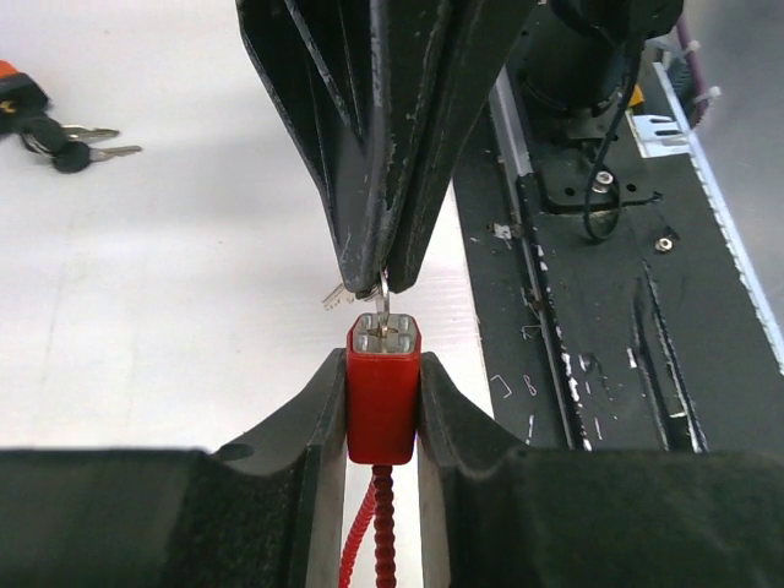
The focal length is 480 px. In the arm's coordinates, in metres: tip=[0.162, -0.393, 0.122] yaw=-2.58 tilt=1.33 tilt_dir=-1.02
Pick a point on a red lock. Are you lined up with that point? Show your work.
Red lock: at (385, 390)
Going straight down, the gripper lands at: (382, 359)
Error right in the picture ≈ 0.000 m
Error up in the picture ≈ -0.018 m
Picture right, in the arm's axes = (cos(yaw), sin(yaw)) = (cos(-2.58), sin(-2.58)) = (-0.846, -0.533)
Picture up, in the arm's axes = (-sin(yaw), cos(yaw)) = (0.533, -0.846)
Move = error right * picture right + error up * picture up = 0.000 * (-0.846, -0.533) + (-0.018) * (0.533, -0.846) = (-0.010, 0.015) m
Target = tip + move = (0.162, -0.393) + (-0.010, 0.015) = (0.152, -0.378) m
Distance to move = sqrt((-0.010)^2 + 0.015^2) = 0.018 m
Lined up (within 0.02 m)? 0.018 < 0.02, so yes
